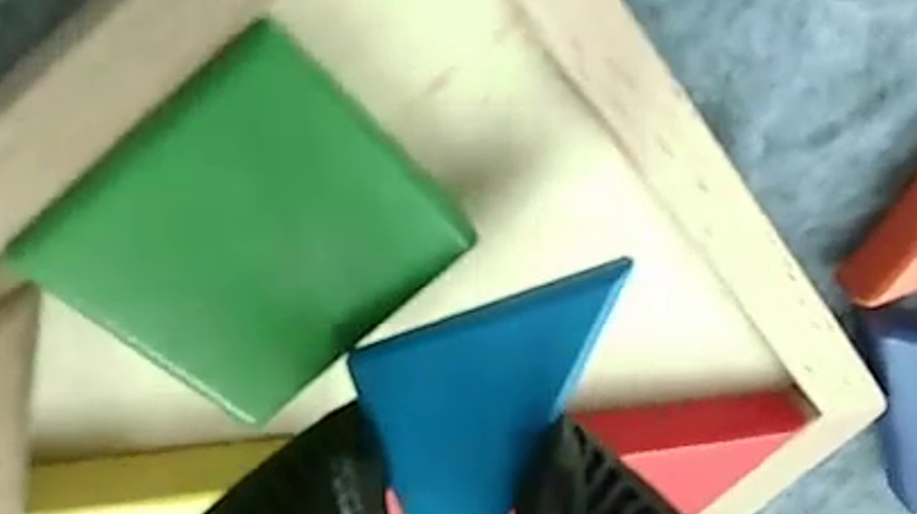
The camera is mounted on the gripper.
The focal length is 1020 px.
Q1. As the frame is displayed, does the square wooden tray seen at (635, 93) sit down or up from the green square? Return JSON.
A1. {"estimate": "up"}

Q2. right or left: where does the red triangle seen at (680, 442) have to go to get to the green square? Return JSON.
A2. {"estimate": "left"}

Q3. For the blue triangle seen at (487, 374), the stationary target, which direction must the green square be moved horizontally in the image? Return JSON.
A3. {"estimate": "right"}

Q4. To get to the green square in this view, which way must the square wooden tray seen at (635, 93) slide, left or right? Return JSON.
A4. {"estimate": "left"}

Q5. From the blue triangle seen at (487, 374), which vertical direction in the image leads to the green square? Say up or down. Return JSON.
A5. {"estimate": "up"}

